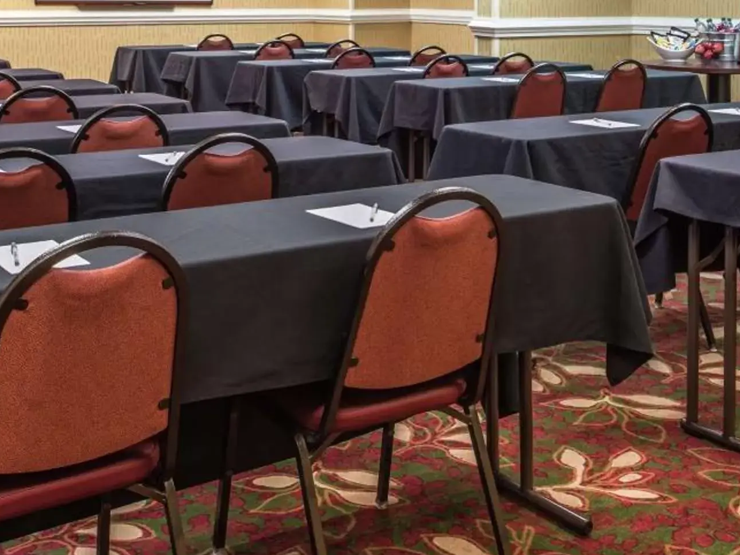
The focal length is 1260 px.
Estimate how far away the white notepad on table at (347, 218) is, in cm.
298.8
